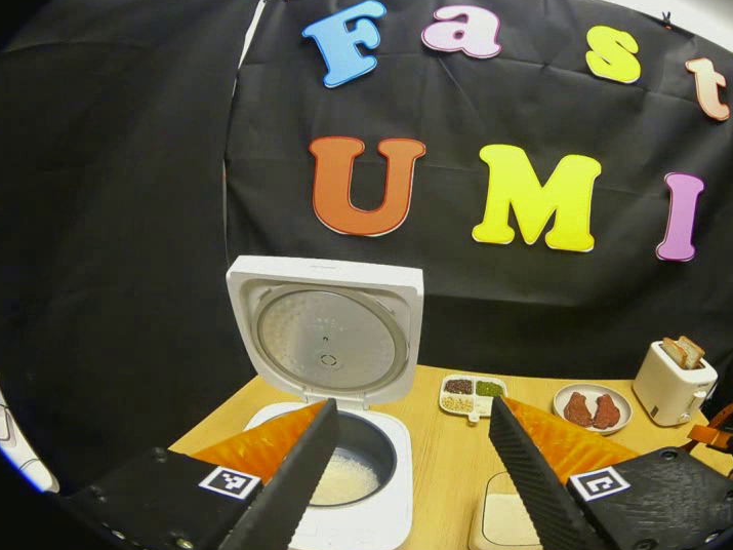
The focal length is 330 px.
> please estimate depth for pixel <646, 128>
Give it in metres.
about 0.55 metres
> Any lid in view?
yes
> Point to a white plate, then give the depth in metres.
<592, 407>, 0.51 metres
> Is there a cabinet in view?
no
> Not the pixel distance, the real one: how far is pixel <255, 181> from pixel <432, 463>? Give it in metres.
about 0.87 metres
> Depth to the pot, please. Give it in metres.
about 0.41 metres
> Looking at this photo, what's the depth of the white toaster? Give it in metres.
about 0.38 metres
